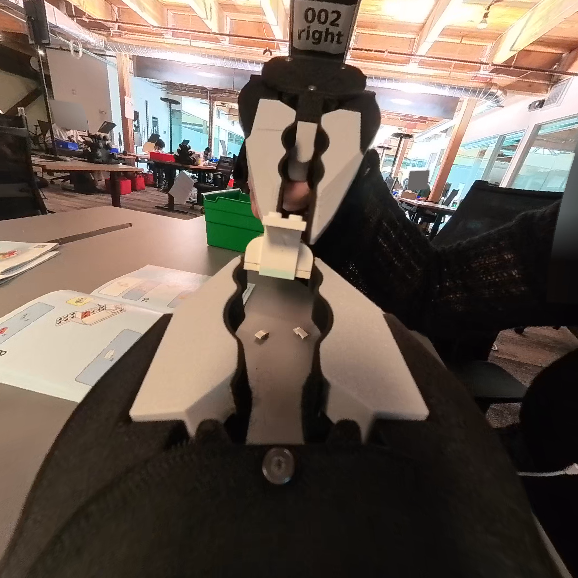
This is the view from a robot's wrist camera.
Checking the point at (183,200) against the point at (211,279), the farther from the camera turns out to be the point at (183,200).
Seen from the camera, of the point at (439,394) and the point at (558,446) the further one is the point at (558,446).
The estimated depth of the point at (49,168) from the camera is 2017 mm.
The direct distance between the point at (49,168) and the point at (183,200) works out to 2207 mm.
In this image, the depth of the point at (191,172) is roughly 4818 mm.
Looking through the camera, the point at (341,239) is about 304 mm away.
